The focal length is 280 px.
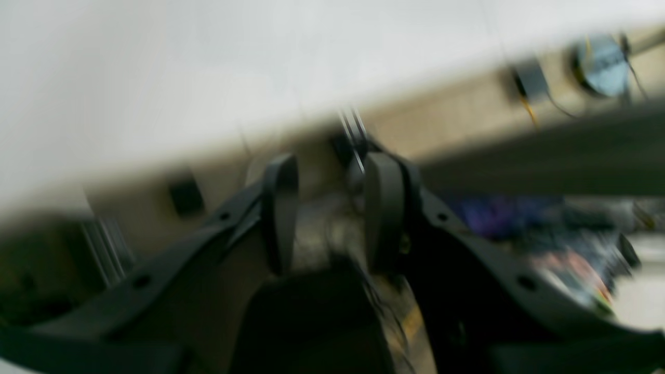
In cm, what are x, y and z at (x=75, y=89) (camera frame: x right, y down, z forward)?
(-14.5, -5.6, 15.3)

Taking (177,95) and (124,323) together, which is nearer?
(124,323)

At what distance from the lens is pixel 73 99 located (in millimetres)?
153

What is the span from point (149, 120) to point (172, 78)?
2.7cm

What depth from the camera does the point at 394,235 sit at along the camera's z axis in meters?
0.089

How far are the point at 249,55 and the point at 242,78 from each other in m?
0.014

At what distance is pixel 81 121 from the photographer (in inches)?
6.06

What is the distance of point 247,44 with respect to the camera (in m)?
0.160

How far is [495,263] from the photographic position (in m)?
0.065

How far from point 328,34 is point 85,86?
0.139 metres

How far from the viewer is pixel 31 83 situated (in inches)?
5.90

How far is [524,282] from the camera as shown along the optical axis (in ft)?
0.205

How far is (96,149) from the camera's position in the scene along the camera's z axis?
0.509 feet

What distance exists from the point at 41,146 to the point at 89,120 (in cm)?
2.7

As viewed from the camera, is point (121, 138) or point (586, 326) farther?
point (121, 138)

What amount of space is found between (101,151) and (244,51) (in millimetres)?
98

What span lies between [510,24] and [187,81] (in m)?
0.205

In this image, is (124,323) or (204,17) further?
(204,17)

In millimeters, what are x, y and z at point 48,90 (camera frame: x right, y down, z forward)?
(-158, -55, 151)

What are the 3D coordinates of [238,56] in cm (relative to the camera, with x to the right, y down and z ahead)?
(-5.6, -7.6, 16.0)

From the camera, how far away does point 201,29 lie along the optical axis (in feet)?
0.520
